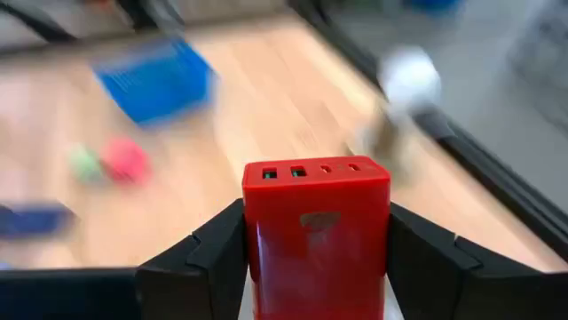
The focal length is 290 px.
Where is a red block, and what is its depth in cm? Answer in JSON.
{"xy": [317, 233], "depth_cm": 8.6}
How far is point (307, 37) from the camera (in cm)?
65.2
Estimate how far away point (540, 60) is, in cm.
211.5
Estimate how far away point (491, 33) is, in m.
2.47
